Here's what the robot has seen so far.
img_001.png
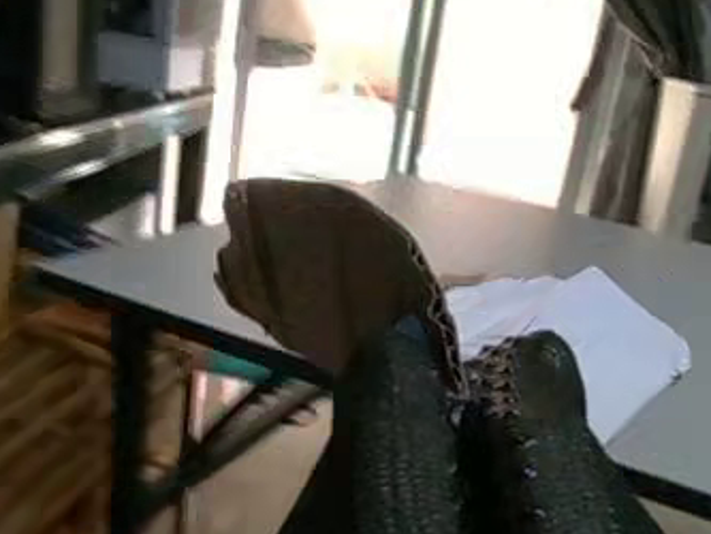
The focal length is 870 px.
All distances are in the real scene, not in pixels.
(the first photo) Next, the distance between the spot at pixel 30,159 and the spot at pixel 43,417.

39.0 centimeters

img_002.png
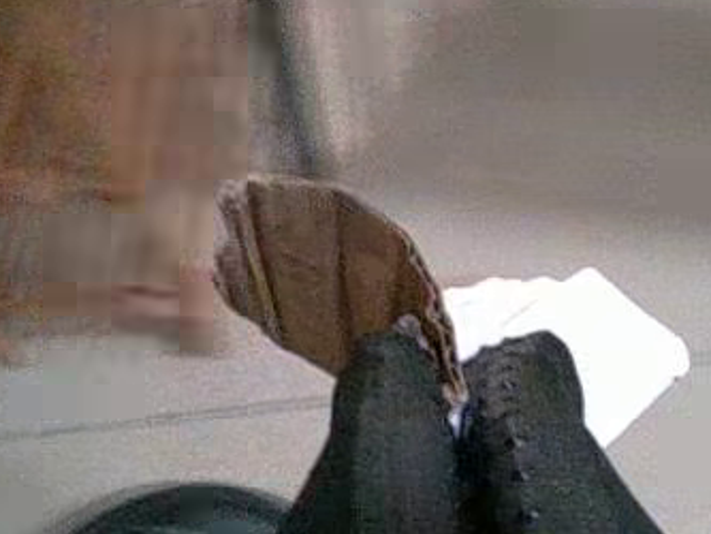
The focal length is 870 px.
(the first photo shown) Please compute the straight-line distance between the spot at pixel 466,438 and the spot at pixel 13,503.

80.3 centimeters

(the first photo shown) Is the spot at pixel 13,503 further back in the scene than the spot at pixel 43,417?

No

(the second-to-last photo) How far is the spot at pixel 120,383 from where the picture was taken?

71.9 centimeters

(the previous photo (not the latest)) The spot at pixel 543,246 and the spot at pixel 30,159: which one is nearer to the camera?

The spot at pixel 543,246

